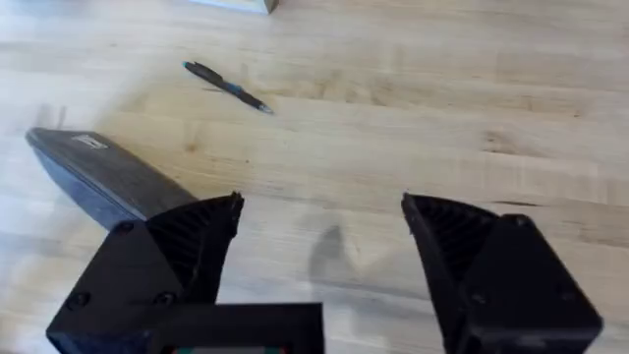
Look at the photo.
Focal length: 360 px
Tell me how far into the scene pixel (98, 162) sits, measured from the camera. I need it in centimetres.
Pixel (98, 162) sits about 40 cm away.
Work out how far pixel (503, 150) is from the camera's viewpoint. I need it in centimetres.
Its depth is about 43 cm.
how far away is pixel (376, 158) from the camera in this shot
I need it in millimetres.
Looks like 448 mm.
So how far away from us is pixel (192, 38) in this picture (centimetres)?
Close to 52 cm.
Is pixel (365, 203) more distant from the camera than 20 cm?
Yep.
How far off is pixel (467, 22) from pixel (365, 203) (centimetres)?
~28 cm
